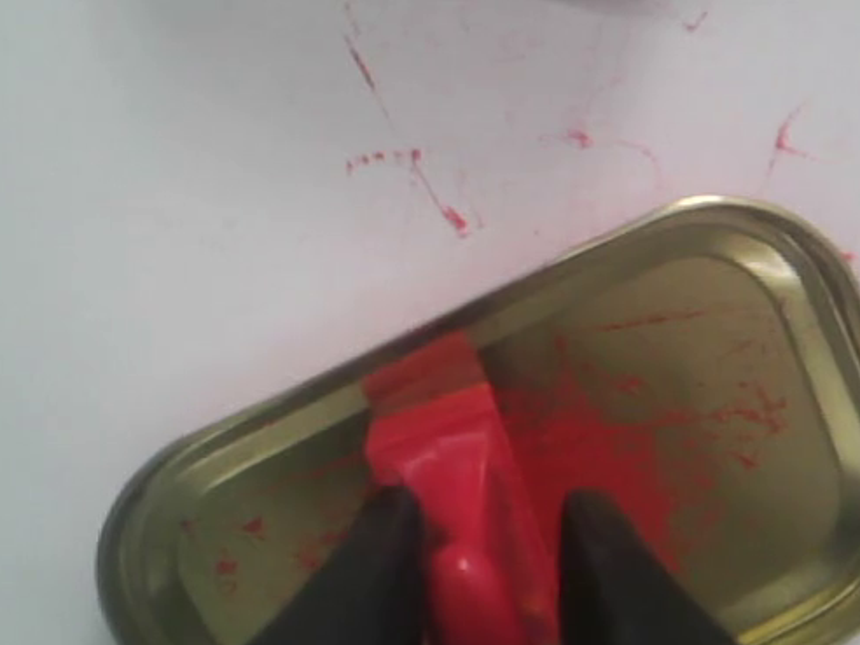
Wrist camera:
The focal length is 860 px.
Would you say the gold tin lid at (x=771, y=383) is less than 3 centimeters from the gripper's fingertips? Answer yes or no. no
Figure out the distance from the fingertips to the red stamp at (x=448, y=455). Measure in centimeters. 2.0 centimeters, roughly.
